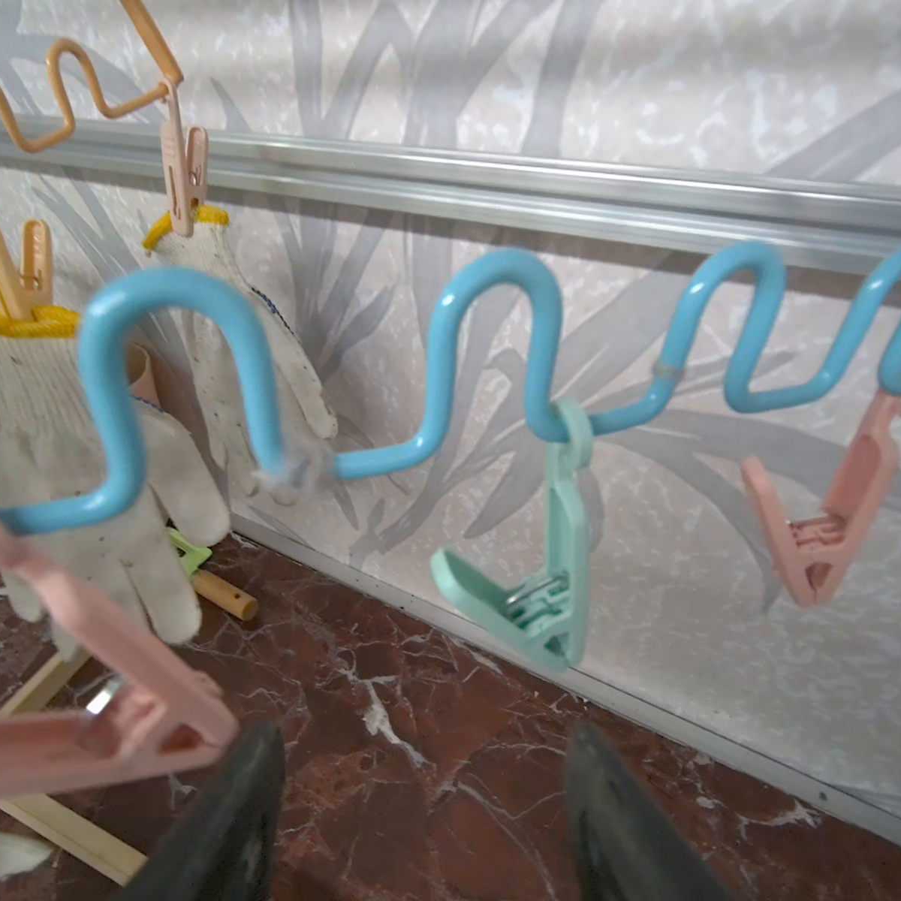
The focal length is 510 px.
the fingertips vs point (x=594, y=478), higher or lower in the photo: Lower.
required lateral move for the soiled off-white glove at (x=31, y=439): Left.
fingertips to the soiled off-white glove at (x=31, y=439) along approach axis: 7 inches.
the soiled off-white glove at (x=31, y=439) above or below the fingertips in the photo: Above.
